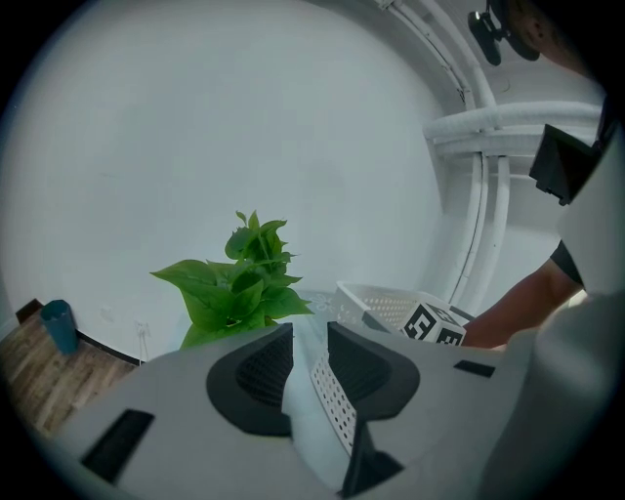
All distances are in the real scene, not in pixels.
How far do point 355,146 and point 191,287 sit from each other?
0.773 metres

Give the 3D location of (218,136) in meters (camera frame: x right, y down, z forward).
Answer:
(-0.330, -0.409, 0.391)

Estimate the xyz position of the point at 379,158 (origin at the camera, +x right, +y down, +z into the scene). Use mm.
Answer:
(351, -477, 646)

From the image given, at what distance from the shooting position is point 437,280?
1.194m

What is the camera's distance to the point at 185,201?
40.8 cm

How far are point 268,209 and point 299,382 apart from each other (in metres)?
0.537

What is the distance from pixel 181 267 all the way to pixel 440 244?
164.2 centimetres

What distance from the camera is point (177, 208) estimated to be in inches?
15.82

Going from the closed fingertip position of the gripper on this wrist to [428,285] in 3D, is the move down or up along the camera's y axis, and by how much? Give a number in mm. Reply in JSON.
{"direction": "down", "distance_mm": 272}

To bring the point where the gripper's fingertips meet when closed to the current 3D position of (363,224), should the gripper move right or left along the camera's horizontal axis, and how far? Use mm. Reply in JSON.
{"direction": "right", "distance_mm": 252}

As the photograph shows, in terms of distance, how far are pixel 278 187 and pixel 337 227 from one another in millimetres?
301

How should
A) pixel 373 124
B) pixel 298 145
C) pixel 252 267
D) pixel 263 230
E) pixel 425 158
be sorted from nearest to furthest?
pixel 252 267 < pixel 263 230 < pixel 298 145 < pixel 373 124 < pixel 425 158

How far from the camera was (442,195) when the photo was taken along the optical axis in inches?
37.76

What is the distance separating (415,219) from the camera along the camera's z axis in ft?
2.808

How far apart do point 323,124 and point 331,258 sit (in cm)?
59.7

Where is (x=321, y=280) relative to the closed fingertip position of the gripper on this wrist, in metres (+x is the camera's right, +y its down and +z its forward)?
(0.042, 0.087, 0.575)

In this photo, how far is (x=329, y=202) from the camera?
60.8 centimetres

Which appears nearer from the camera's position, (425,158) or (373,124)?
(373,124)

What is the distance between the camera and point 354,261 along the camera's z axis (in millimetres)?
731

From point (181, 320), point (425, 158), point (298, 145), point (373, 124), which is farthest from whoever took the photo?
point (425, 158)

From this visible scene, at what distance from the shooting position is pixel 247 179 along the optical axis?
1.549ft

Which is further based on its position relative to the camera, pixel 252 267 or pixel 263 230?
pixel 263 230

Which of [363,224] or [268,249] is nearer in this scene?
[268,249]

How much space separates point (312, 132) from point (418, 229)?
905mm

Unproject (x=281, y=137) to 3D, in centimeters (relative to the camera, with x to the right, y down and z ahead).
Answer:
(-11.2, -43.4, 47.2)

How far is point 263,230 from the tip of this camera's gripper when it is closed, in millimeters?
190

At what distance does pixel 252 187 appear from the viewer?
1.593 feet
